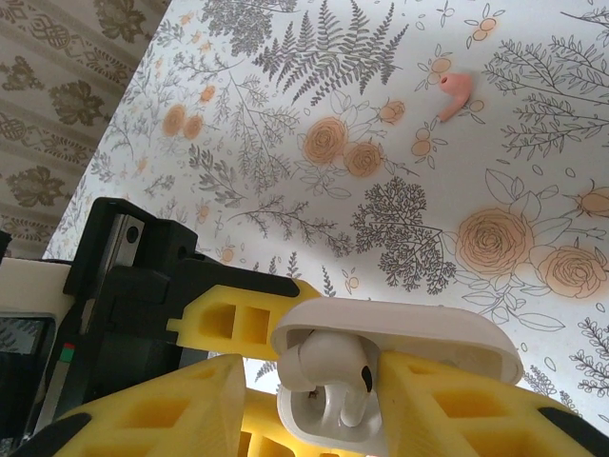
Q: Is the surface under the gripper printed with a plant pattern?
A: Yes, it has flowers and leafy sprigs printed on it.
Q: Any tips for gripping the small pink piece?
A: Pinch it gently, without squeezing hard.
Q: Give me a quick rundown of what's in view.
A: Yellow gripper fingers are at an open white earbud case with a white earbud in it. A small pink earbud-like piece lies farther off on a cloth printed with flowers and ferns. Patterned brown and beige fabric or wallpaper shows in the top left corner.
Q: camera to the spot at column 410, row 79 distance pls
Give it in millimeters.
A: About 268 mm.
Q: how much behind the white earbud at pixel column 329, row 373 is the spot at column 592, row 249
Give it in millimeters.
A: About 102 mm.
